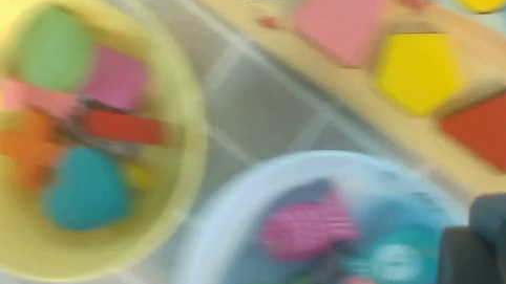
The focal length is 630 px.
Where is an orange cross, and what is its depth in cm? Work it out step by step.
Pixel: (28, 144)
Opposite edges: (19, 121), (48, 172)
Span in pixels = sqrt((48 - 19)^2 + (172 - 121)^2) = 59 px
Actual span ≈ 2.6 cm
Distance from the camera = focal length * actual span / span in pixels = 630 * 2.6 / 59 = 27.8 cm
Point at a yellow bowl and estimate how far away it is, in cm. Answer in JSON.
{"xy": [40, 250], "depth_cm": 26.6}
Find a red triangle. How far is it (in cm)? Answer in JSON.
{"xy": [484, 127], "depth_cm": 26.6}
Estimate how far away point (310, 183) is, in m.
0.28
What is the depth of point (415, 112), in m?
0.27
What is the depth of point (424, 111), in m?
0.27
